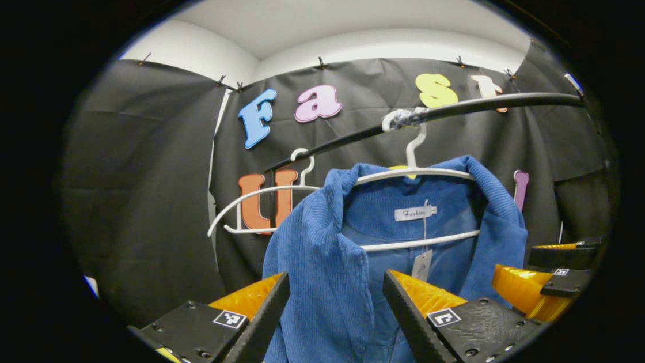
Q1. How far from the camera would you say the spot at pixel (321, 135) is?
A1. Roughly 0.700 m.

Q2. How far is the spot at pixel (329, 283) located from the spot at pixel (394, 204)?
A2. Roughly 0.117 m.

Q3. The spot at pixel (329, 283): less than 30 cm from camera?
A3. Yes.

